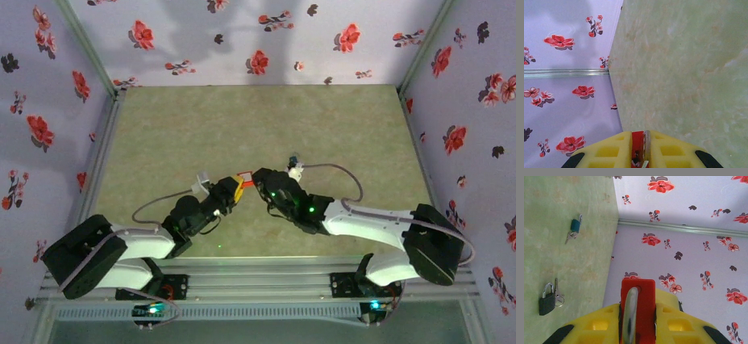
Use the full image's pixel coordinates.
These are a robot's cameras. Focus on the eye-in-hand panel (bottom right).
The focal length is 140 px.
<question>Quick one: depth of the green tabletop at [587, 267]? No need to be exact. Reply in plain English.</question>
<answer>The distance between the lens and the green tabletop at [587, 267] is 16 in.</answer>
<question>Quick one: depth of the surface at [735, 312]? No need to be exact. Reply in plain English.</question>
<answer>The distance between the lens and the surface at [735, 312] is 29 in.</answer>
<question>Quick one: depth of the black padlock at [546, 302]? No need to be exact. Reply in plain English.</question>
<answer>The distance between the lens and the black padlock at [546, 302] is 9 in.</answer>
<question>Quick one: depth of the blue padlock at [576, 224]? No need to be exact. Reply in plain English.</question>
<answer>The distance between the lens and the blue padlock at [576, 224] is 12 in.</answer>
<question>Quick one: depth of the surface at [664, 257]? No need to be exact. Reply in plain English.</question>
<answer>The distance between the lens and the surface at [664, 257] is 32 in.</answer>
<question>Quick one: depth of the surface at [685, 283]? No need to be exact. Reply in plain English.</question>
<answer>The distance between the lens and the surface at [685, 283] is 31 in.</answer>
